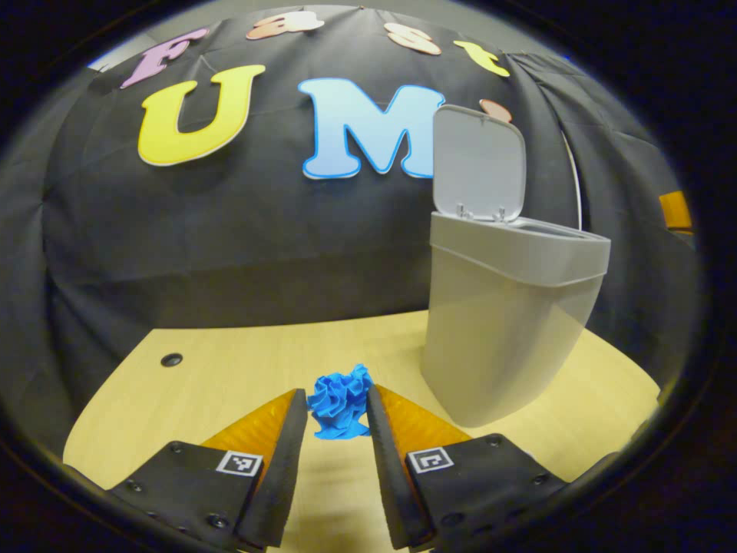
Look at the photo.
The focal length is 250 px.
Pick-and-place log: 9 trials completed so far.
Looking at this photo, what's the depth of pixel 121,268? 15.5 inches
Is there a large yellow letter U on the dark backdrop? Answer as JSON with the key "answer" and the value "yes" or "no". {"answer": "yes"}
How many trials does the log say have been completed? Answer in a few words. 9 trials
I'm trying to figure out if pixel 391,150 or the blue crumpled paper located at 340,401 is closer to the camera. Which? The blue crumpled paper located at 340,401
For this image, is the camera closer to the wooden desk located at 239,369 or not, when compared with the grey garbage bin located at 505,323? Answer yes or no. No
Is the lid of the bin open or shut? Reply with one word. Open
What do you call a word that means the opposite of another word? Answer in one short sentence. A word that means the opposite of another is called an antonym.
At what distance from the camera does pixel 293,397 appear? 4.8 inches
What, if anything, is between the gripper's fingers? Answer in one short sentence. A crumpled blue piece of what looks like paper is between the fingers.
